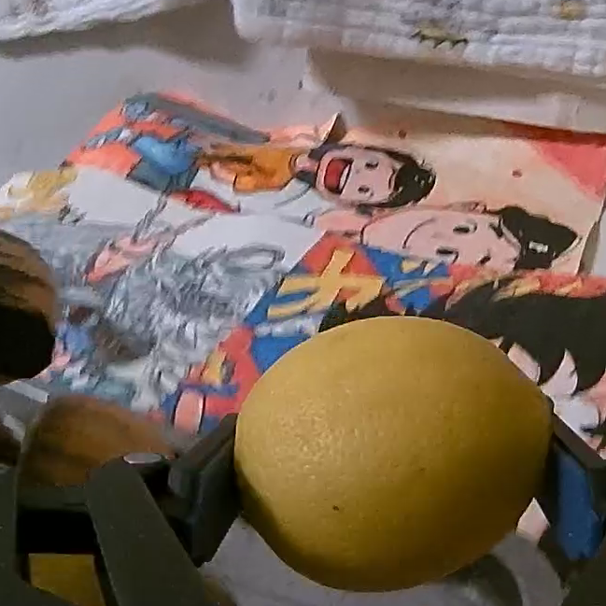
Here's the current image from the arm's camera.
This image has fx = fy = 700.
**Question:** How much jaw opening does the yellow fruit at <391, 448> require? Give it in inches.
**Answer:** Approximately 2 in.

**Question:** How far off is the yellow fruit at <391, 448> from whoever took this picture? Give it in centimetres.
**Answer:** Looks like 10 cm.

